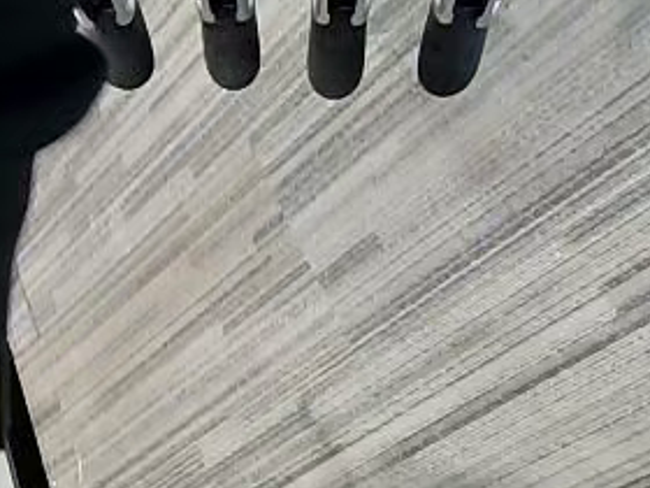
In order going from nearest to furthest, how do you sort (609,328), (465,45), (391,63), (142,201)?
1. (465,45)
2. (609,328)
3. (391,63)
4. (142,201)

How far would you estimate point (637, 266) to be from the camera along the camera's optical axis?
0.631 metres

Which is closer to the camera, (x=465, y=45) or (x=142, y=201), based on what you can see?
(x=465, y=45)

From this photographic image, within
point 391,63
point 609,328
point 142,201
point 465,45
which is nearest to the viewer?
point 465,45

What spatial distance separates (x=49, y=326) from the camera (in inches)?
41.72

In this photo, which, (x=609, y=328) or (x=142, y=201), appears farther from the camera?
(x=142, y=201)

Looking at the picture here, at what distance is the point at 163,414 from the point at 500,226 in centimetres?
48.2

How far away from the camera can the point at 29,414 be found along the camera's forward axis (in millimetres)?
1062

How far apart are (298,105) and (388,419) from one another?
0.361m

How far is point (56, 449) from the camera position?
3.350 feet

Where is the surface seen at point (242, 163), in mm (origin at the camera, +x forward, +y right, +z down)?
(882, -100, -98)

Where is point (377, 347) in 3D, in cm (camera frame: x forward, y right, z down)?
(75.5, 5.2, 10.4)

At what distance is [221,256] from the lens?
2.900 ft

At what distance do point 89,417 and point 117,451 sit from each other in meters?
0.072

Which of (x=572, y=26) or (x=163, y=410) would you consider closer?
(x=572, y=26)

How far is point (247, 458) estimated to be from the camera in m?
0.831

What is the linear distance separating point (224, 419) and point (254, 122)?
0.353m

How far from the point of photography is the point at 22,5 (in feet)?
0.182

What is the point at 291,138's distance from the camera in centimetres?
84.2

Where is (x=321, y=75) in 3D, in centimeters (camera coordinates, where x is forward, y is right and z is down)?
(19.3, -0.1, -4.4)

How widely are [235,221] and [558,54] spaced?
39.8 cm

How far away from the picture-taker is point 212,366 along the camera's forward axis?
0.873 m
